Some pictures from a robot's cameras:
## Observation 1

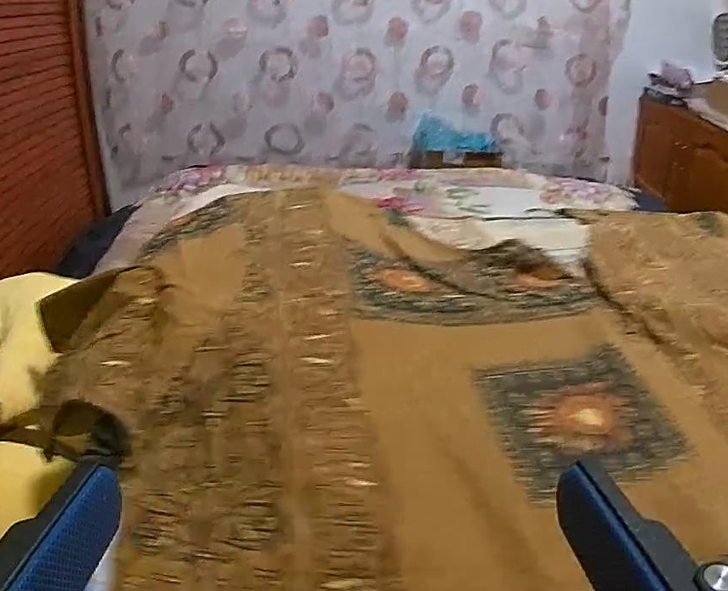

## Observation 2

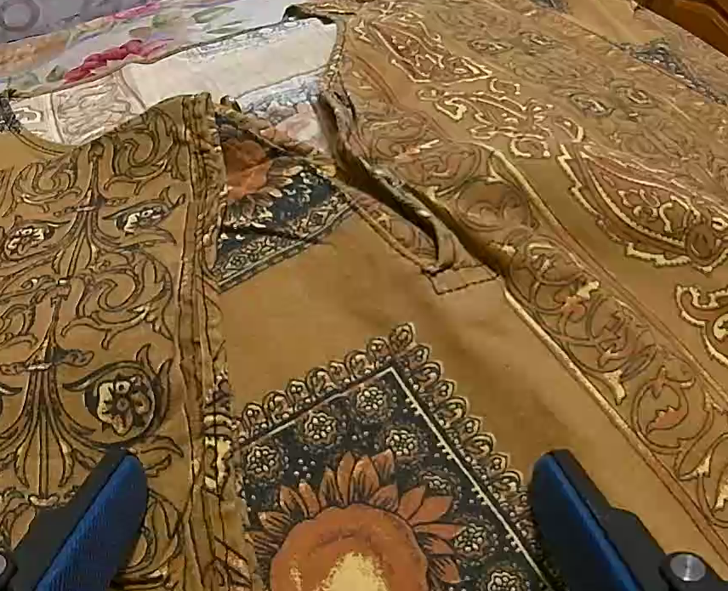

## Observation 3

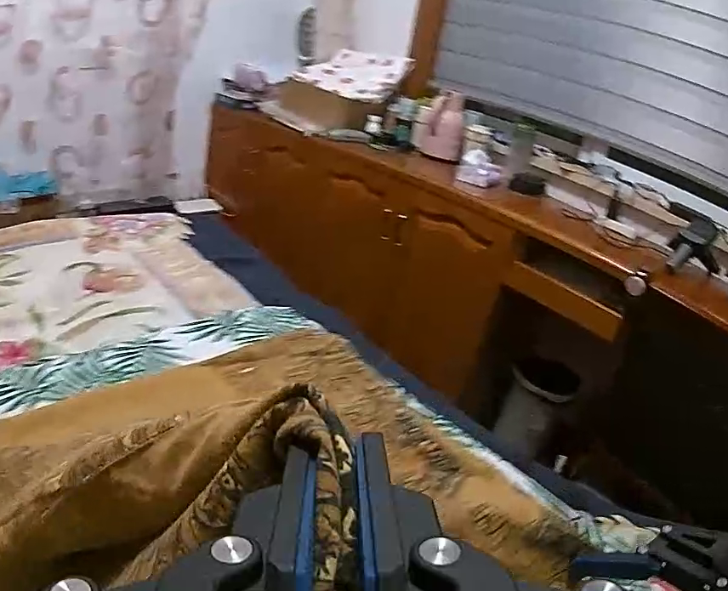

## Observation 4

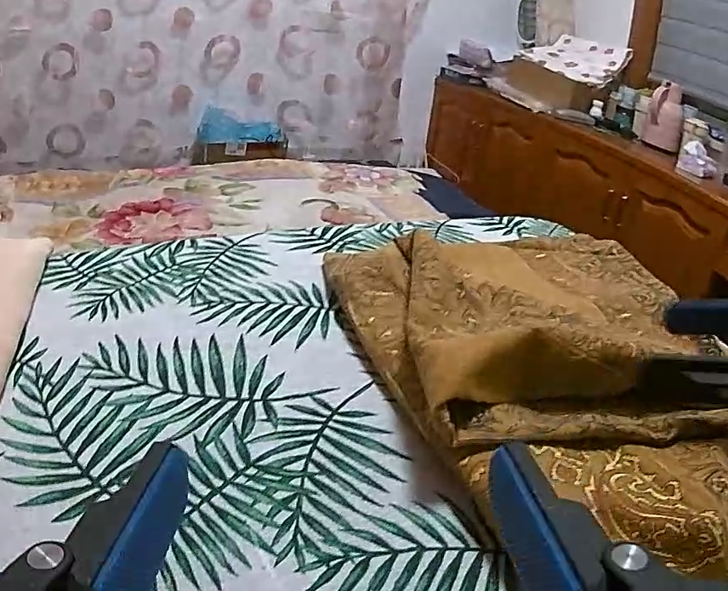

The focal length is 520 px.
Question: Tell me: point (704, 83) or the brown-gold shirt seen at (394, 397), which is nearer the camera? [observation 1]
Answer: Closer: the brown-gold shirt seen at (394, 397)

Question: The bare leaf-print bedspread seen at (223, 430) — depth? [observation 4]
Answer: The camera is 24.6 cm from the bare leaf-print bedspread seen at (223, 430).

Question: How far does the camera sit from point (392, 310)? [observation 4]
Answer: Its depth is about 33.4 cm.

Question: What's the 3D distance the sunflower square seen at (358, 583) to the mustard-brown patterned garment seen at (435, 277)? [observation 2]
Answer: Roughly 8.6 cm.

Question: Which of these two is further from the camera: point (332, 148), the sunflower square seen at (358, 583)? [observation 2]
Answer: It's point (332, 148).

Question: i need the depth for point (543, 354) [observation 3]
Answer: That's 165.7 cm.

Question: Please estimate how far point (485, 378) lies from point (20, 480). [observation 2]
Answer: I get 12.1 cm.

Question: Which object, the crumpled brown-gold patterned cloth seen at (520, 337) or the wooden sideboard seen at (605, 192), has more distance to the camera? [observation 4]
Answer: The wooden sideboard is deeper.

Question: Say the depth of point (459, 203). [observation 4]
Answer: It's roughly 145.0 cm from the lens.

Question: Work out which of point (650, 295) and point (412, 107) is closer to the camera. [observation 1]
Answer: Looks like point (650, 295).

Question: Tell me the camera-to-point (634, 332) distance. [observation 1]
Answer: I'd estimate 33.0 cm.

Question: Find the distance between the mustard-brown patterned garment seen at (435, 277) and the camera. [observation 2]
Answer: Close to 15.1 cm.

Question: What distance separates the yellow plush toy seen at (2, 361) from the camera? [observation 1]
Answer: Maybe 37.2 cm.

